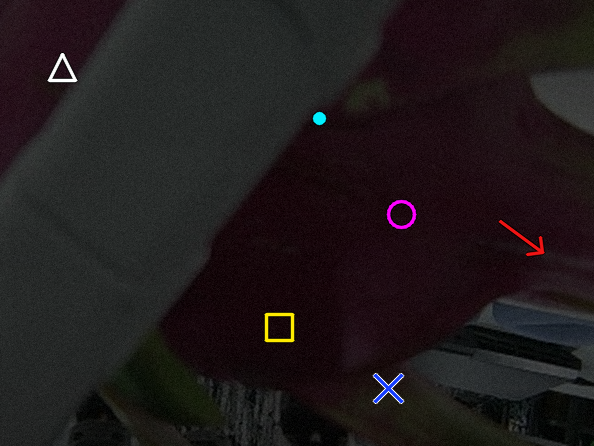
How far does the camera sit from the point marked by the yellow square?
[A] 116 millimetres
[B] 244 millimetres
[A] 116 millimetres
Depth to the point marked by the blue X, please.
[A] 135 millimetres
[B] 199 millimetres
[A] 135 millimetres
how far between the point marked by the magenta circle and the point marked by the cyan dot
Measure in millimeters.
18 millimetres
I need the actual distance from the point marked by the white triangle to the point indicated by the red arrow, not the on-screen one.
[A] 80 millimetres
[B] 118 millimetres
[A] 80 millimetres
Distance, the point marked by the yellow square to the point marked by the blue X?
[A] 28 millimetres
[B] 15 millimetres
[A] 28 millimetres
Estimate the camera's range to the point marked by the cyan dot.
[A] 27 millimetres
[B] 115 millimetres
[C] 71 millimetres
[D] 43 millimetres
[B] 115 millimetres
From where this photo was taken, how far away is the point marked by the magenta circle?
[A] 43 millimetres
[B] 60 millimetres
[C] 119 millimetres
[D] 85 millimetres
[C] 119 millimetres
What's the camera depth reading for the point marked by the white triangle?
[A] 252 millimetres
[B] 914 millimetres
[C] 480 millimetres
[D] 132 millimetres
[D] 132 millimetres
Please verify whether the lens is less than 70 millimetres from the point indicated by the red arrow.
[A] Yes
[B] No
[B] No
